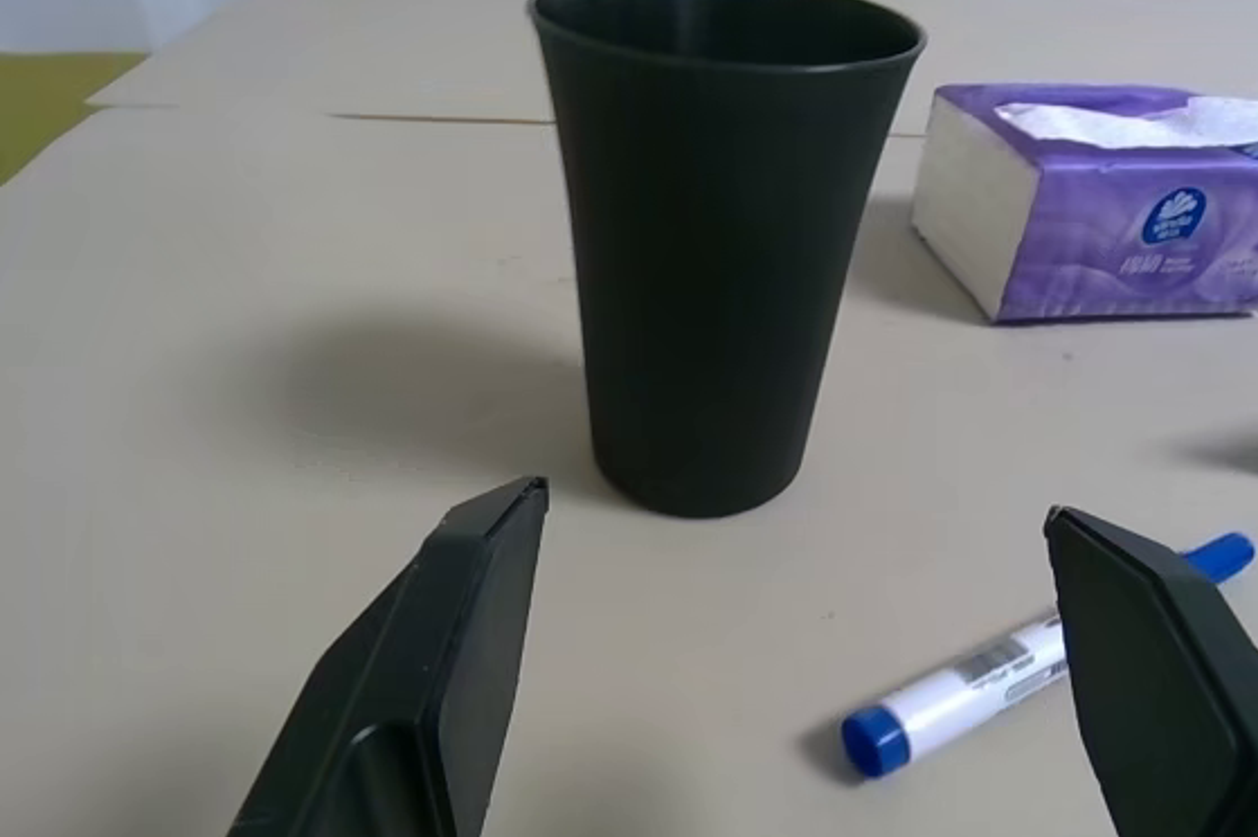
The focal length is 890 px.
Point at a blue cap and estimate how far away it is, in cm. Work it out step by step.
Position in the image: (872, 734)
Edges: (860, 712), (890, 772)
Size in pixels = √((890 − 860)² + (772 − 712)²) = 67 px
Real size ≈ 1.3 cm
Distance from the camera = focal length × real size ÷ size in pixels = 890 × 1.3 ÷ 67 = 17.3 cm
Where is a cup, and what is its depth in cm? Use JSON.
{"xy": [723, 102], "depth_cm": 15.7}
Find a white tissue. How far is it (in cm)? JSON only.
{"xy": [1211, 120], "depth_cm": 31.5}
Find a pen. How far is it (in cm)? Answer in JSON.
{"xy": [937, 709], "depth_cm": 17.9}
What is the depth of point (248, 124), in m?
0.48
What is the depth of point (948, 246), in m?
0.35
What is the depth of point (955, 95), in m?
0.34
